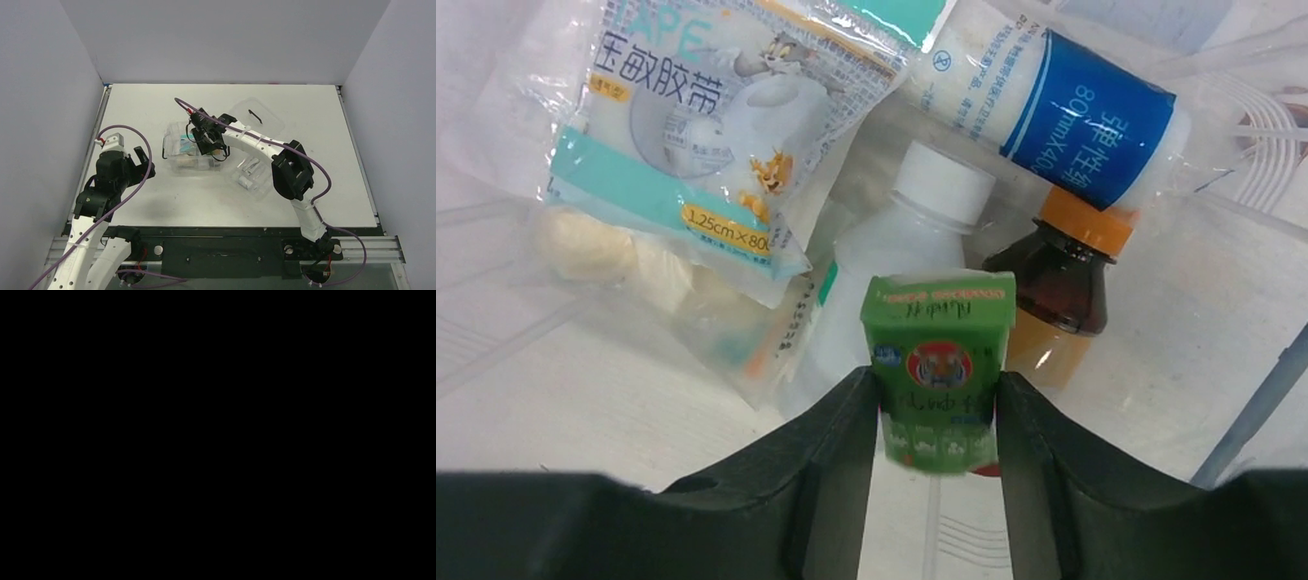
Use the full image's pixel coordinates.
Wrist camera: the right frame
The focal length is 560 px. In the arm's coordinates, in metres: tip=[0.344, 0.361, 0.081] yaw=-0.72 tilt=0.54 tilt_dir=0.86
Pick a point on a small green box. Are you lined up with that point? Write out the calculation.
Small green box: at (939, 351)
Spot straight below the gripper: (935, 378)
Offset right in the picture ~ 0.001 m
Offset up in the picture ~ 0.016 m
Picture right, in the arm's axes = (cos(yaw), sin(yaw)) = (cos(-0.72), sin(-0.72)) = (0.752, -0.659)
Picture up, in the arm's axes = (-sin(yaw), cos(yaw)) = (0.659, 0.752)
Move = offset right * picture right + offset up * picture up = 0.001 * (0.752, -0.659) + 0.016 * (0.659, 0.752) = (0.011, 0.011) m
Goal = tip + move = (0.344, 0.361) + (0.011, 0.011) = (0.355, 0.372) m
Length of the move = sqrt(0.011**2 + 0.011**2) = 0.016 m
Lined up (within 0.02 m)? 0.016 < 0.02, so yes
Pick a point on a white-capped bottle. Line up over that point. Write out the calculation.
White-capped bottle: at (914, 227)
Spot straight below the gripper: (935, 378)
Offset right in the picture ~ -0.007 m
Offset up in the picture ~ 0.035 m
Picture right, in the arm's axes = (cos(yaw), sin(yaw)) = (cos(-0.72), sin(-0.72)) = (0.752, -0.659)
Picture up, in the arm's axes = (-sin(yaw), cos(yaw)) = (0.659, 0.752)
Move = offset right * picture right + offset up * picture up = -0.007 * (0.752, -0.659) + 0.035 * (0.659, 0.752) = (0.018, 0.031) m
Goal = tip + move = (0.344, 0.361) + (0.018, 0.031) = (0.362, 0.392) m
Length of the move = sqrt(0.018**2 + 0.031**2) = 0.036 m
Lined up before moving (within 0.02 m)? 0.036 >= 0.02, so no
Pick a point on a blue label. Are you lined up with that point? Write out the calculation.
Blue label: at (1063, 108)
Spot straight below the gripper: (935, 378)
Offset right in the picture ~ 0.030 m
Offset up in the picture ~ 0.067 m
Picture right, in the arm's axes = (cos(yaw), sin(yaw)) = (cos(-0.72), sin(-0.72)) = (0.752, -0.659)
Picture up, in the arm's axes = (-sin(yaw), cos(yaw)) = (0.659, 0.752)
Move = offset right * picture right + offset up * picture up = 0.030 * (0.752, -0.659) + 0.067 * (0.659, 0.752) = (0.067, 0.031) m
Goal = tip + move = (0.344, 0.361) + (0.067, 0.031) = (0.411, 0.392) m
Length of the move = sqrt(0.067**2 + 0.031**2) = 0.074 m
Lined up (within 0.02 m)? 0.074 >= 0.02, so no
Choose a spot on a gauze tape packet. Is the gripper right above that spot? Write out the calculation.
Gauze tape packet: at (700, 144)
Spot straight below the gripper: (935, 378)
Offset right in the picture ~ -0.053 m
Offset up in the picture ~ 0.060 m
Picture right, in the arm's axes = (cos(yaw), sin(yaw)) = (cos(-0.72), sin(-0.72)) = (0.752, -0.659)
Picture up, in the arm's axes = (-sin(yaw), cos(yaw)) = (0.659, 0.752)
Move = offset right * picture right + offset up * picture up = -0.053 * (0.752, -0.659) + 0.060 * (0.659, 0.752) = (0.000, 0.080) m
Goal = tip + move = (0.344, 0.361) + (0.000, 0.080) = (0.344, 0.441) m
Length of the move = sqrt(0.000**2 + 0.080**2) = 0.080 m
Lined up (within 0.02 m)? 0.080 >= 0.02, so no
